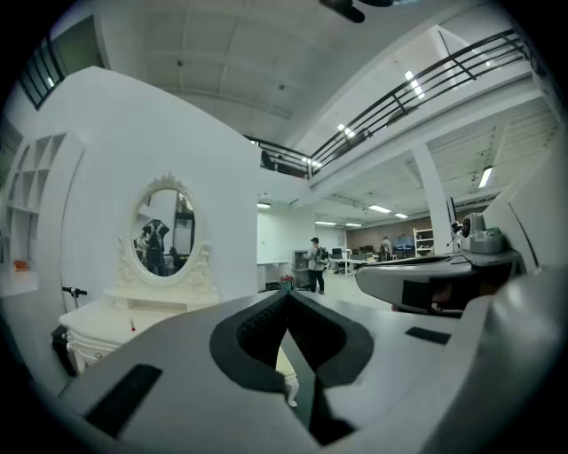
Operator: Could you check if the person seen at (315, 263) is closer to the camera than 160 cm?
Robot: nope
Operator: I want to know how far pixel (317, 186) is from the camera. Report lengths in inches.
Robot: 126.2 in
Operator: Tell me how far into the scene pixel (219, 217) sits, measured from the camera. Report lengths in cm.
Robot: 87.4 cm
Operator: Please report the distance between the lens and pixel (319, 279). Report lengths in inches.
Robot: 140.8 in
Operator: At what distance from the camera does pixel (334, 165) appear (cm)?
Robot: 262.8 cm
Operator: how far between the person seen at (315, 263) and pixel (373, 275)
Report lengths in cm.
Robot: 371.9 cm
